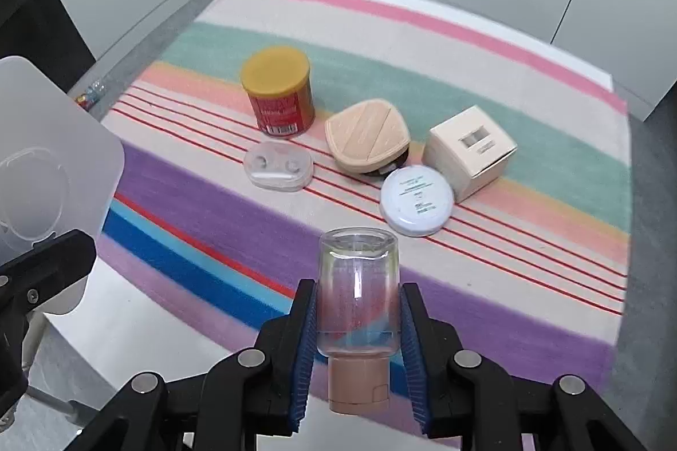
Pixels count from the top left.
Suppose I rotate this shot 90° counterclockwise to make it portrait. Will the printed lid near (417,201) sit lower or higher in the frame than the yellow lid near (279,93)?
higher
With y measured downward from the top of the image, whose center has the higher y number, the printed lid near (417,201) or the yellow lid near (279,93)?
the printed lid
Working up from the photo's lower edge, would the yellow lid near (279,93) be met sooner than the printed lid near (417,201)?
no
Compared with panning left, does panning the camera right carry more or less chance of the cream cardboard box near (470,155) blocking the middle of the view?
more
If the printed lid near (417,201) were spun around to face directly toward the yellow lid near (279,93), which side of the picture would it be facing, right or left?
left
Which way should the gripper drift, right or left, to steer clear of the striped cloth near (467,35)?
left
